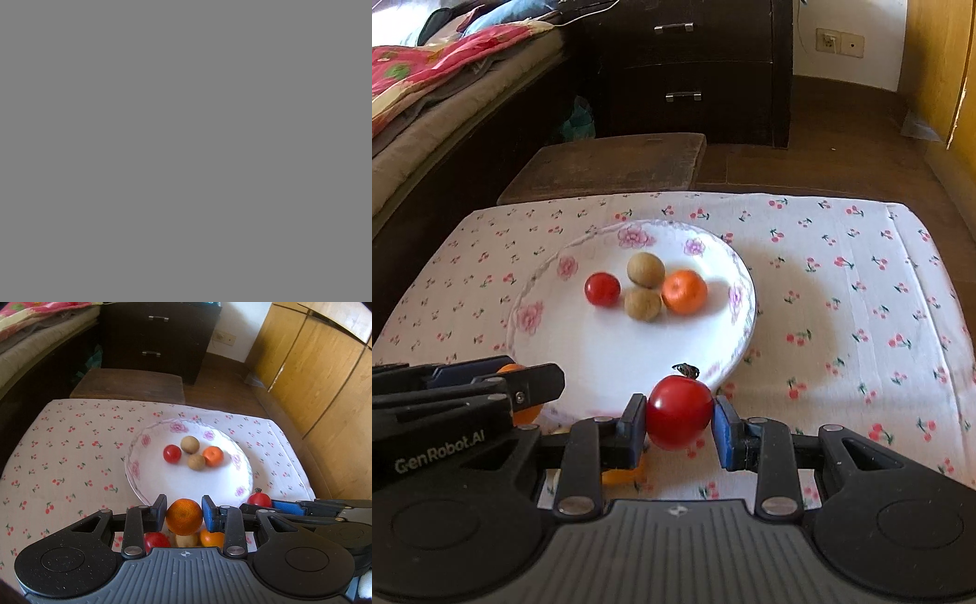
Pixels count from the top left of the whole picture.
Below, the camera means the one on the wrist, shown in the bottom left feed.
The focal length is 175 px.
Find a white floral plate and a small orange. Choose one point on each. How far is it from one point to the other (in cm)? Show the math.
White floral plate: pixel (162, 488), depth ~ 23.6 cm
Small orange: pixel (213, 456), depth ~ 26.9 cm
Offset in the image plane ~ 8.6 cm
Depth offset = 26.9 - 23.6 = 3.3 cm
Straight-line distance = sqrt(offset in the image plane**2 + depth offset**2) = sqrt(8.6**2 + 3.3**2) = 9.2 cm
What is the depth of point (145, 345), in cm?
72.1
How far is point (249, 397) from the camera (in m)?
1.087
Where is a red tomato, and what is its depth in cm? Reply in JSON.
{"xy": [172, 453], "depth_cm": 25.2}
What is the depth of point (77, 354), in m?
0.460
